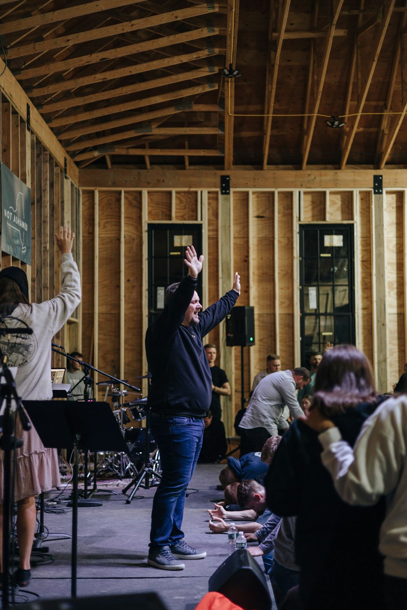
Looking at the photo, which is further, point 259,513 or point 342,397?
point 259,513

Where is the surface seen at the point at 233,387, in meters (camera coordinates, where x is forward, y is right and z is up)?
(10.25, 0.46, -1.30)

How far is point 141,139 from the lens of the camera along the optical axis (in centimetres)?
1034

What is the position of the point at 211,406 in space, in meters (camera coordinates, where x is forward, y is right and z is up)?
(9.41, 0.11, -1.47)

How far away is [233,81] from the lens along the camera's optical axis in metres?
9.00

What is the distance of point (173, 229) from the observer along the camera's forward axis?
10680 millimetres

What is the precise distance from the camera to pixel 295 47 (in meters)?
9.51

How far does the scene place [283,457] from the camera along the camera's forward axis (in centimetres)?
196

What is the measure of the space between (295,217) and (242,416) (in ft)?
11.7

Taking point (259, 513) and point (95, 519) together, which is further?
point (95, 519)

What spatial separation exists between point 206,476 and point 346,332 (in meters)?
3.74

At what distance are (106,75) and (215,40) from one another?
1.62 m

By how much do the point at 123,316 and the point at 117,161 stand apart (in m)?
2.73

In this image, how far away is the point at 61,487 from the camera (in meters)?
7.36

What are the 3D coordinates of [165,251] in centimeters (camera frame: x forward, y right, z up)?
(1066, -62, 87)

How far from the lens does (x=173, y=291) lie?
4.18 metres

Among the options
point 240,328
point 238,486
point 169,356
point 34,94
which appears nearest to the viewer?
point 169,356

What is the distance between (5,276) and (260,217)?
7676 mm

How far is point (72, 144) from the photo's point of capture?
981 cm

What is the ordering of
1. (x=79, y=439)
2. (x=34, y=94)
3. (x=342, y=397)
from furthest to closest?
1. (x=34, y=94)
2. (x=79, y=439)
3. (x=342, y=397)

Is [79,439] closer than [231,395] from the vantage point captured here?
Yes

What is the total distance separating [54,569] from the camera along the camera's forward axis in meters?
3.96

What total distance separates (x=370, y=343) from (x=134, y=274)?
13.0 feet
